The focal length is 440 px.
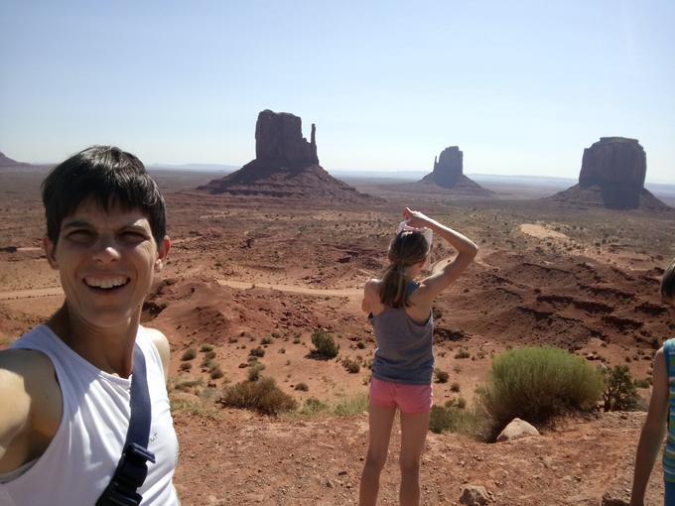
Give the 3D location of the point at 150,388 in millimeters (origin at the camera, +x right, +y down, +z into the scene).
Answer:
(-674, 488, 1602)

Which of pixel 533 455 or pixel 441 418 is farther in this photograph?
pixel 441 418

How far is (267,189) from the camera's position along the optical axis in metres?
77.0

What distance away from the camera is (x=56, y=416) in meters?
1.18

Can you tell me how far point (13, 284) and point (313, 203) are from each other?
170ft

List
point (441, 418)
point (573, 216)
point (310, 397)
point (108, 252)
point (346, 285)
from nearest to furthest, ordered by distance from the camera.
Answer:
point (108, 252) < point (441, 418) < point (310, 397) < point (346, 285) < point (573, 216)

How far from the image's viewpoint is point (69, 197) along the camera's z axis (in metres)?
1.42

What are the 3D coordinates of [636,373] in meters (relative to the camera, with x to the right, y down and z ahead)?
(8.68, 3.50, 12.89)

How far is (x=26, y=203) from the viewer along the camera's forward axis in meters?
58.2

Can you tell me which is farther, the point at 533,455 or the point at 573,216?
the point at 573,216

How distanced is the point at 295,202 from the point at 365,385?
6047cm

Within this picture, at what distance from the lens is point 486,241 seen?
40125mm

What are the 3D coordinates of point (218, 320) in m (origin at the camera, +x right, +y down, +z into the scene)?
(-4.26, 2.44, 15.96)

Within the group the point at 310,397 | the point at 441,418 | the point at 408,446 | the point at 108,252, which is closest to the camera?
the point at 108,252

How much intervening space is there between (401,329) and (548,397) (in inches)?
190

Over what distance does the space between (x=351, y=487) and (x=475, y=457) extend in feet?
4.92

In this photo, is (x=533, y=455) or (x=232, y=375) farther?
(x=232, y=375)

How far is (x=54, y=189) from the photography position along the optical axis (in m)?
1.44

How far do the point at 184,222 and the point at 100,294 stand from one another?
4871 cm

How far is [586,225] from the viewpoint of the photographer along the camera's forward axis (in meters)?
58.7

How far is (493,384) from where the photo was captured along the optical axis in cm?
743

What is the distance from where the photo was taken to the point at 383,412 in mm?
3061

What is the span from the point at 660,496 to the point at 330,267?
83.4ft
